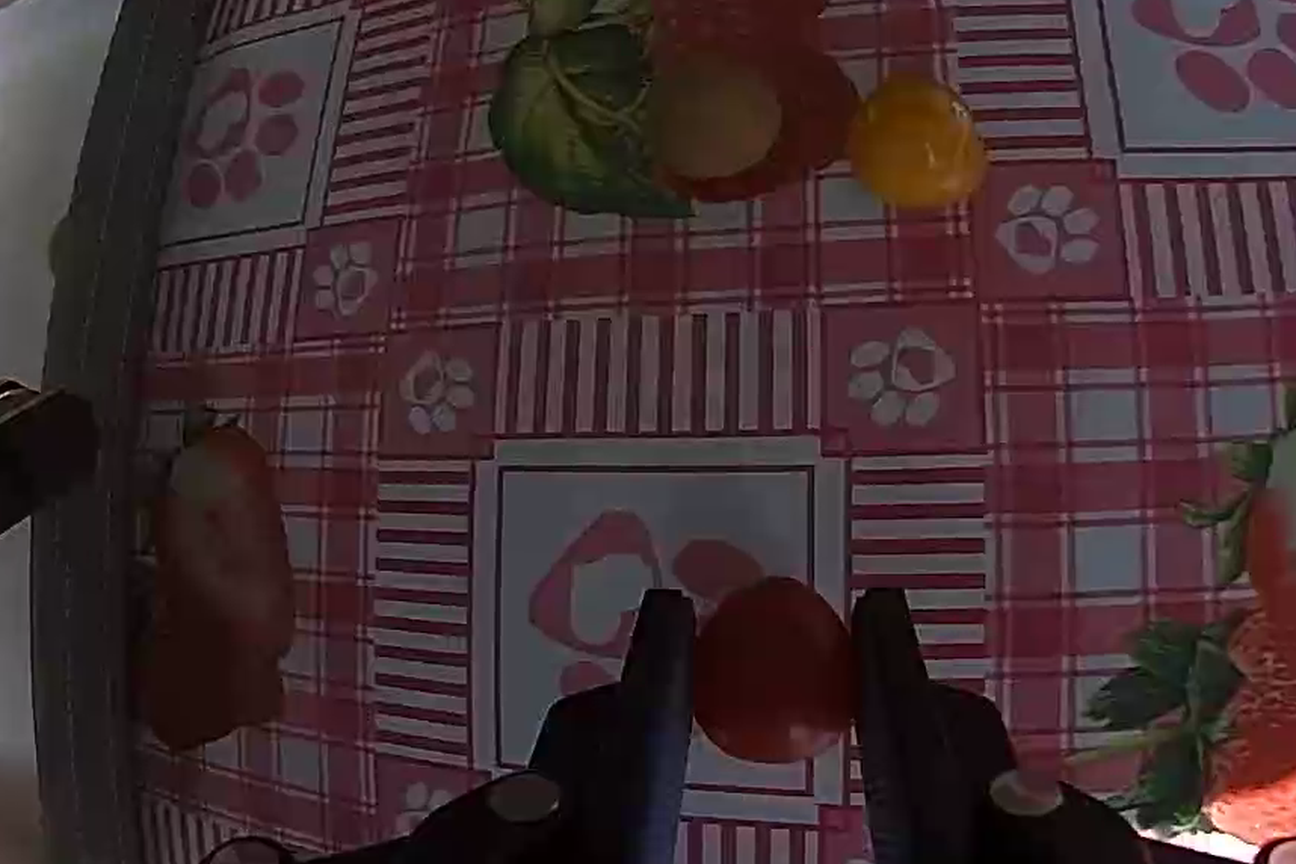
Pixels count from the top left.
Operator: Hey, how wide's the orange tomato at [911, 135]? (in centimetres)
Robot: 2.4cm.
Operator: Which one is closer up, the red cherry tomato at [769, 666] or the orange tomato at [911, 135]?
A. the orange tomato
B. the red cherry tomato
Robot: B. the red cherry tomato
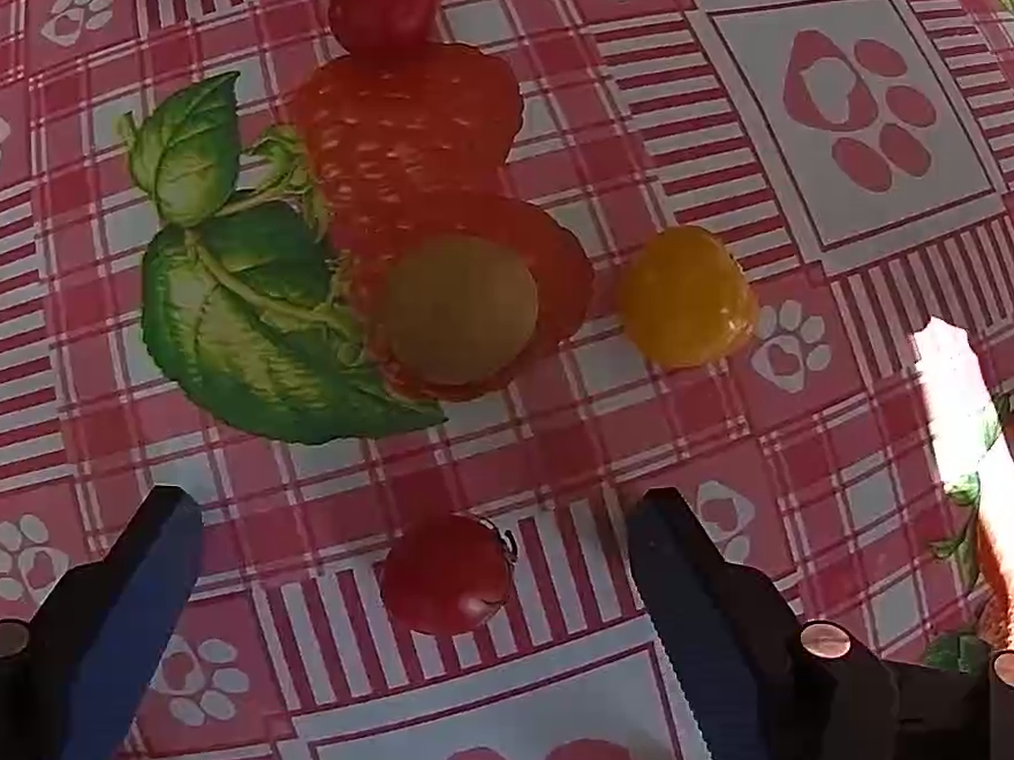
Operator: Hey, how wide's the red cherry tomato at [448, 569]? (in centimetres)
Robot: 2.1cm.
